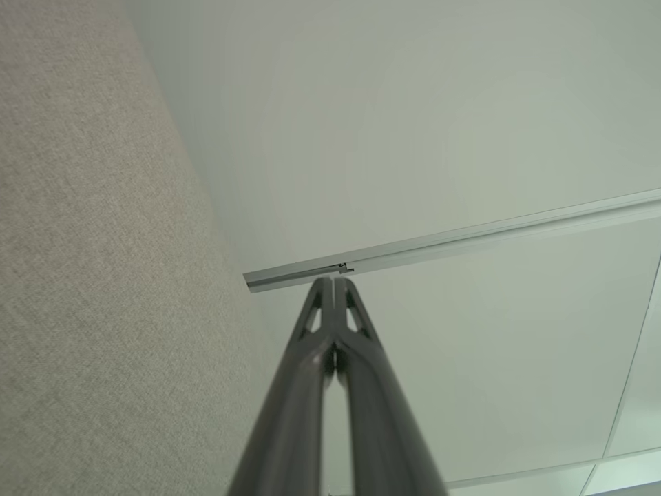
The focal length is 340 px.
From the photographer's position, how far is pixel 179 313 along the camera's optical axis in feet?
0.939

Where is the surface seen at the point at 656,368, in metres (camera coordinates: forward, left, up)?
(0.882, -0.898, -0.333)

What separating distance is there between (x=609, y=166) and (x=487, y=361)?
22.17 inches

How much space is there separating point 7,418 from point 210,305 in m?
0.202

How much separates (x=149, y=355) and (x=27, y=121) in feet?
0.527

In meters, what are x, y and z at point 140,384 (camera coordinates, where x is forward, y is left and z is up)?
(0.224, 0.124, -0.089)

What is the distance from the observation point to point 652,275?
2.444ft

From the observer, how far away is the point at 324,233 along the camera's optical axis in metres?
0.741

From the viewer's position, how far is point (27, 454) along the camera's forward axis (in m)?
0.150

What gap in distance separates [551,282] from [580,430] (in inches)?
24.33

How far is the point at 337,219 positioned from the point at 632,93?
0.584m

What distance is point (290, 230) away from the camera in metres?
0.737

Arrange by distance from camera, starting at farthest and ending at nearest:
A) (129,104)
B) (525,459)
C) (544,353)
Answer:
1. (525,459)
2. (544,353)
3. (129,104)

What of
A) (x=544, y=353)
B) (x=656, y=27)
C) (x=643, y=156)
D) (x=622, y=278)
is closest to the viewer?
(x=656, y=27)

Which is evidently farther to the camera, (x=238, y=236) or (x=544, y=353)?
(x=544, y=353)

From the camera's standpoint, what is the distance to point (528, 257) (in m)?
0.750

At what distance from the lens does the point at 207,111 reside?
60.7cm

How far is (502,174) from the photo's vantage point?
2.172 ft

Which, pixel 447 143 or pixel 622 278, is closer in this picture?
pixel 447 143

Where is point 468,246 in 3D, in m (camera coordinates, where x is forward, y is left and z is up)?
(0.749, -0.309, 0.002)

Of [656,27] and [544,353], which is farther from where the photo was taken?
[544,353]

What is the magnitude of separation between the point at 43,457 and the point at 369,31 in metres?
0.626

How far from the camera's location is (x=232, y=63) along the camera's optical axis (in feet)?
1.857
